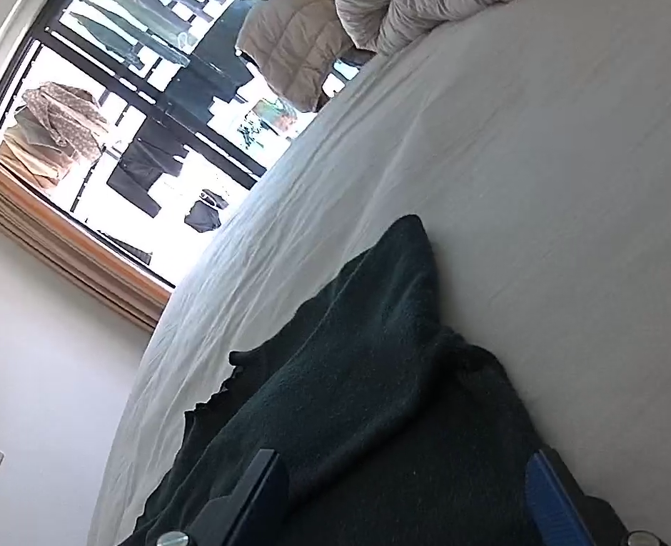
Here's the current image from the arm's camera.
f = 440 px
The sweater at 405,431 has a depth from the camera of 0.6 ft.
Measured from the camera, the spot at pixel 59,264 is 7.6 ft away.
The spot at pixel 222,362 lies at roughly 1.7 ft from the camera.
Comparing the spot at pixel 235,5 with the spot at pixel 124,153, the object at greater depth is the spot at pixel 124,153.
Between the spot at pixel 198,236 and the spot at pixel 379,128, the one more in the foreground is the spot at pixel 379,128.
